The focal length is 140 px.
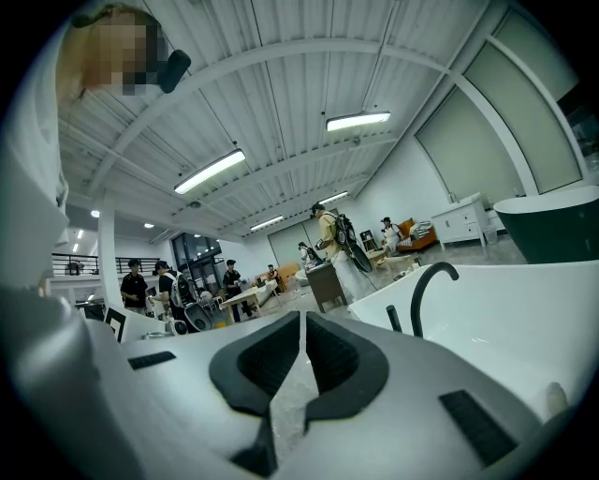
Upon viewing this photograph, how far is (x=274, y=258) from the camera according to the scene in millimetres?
4943

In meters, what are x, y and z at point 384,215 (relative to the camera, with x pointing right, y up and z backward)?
(2.952, 0.919, -4.638)

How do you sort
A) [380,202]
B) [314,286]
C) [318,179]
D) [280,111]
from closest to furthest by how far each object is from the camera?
[280,111], [314,286], [318,179], [380,202]

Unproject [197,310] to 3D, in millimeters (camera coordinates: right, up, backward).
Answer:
(-1520, -1023, -1677)

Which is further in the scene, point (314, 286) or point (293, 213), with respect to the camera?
point (293, 213)

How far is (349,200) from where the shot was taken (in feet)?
16.287

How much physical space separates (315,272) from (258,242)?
3.333 meters

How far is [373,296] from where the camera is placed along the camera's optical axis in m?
0.906

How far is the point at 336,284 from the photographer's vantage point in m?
2.191

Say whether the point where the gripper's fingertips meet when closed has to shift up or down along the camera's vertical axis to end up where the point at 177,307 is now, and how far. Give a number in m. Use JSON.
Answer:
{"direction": "down", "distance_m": 0.813}

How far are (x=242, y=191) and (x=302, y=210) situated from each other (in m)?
2.339

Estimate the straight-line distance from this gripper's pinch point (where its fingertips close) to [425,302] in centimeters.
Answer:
122.5

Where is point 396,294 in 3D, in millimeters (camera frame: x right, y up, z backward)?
(683, -391, -880)

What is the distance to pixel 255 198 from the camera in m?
3.540

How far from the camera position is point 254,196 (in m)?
3.444

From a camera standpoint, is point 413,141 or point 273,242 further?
point 273,242

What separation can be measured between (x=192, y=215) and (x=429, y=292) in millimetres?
4010

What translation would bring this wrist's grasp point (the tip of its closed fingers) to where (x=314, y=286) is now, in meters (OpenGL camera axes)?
(0.216, -0.678, -2.099)

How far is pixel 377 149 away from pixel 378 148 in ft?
0.118

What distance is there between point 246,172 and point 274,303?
11.839ft

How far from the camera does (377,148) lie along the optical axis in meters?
3.134

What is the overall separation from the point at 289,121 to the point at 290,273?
4634 millimetres

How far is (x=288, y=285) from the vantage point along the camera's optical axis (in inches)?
211.59

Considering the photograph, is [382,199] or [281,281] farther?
[281,281]

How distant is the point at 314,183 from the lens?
3.996 metres

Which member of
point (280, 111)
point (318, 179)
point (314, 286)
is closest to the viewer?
point (280, 111)

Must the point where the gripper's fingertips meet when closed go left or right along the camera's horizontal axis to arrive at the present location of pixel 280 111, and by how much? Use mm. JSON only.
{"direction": "left", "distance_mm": 284}
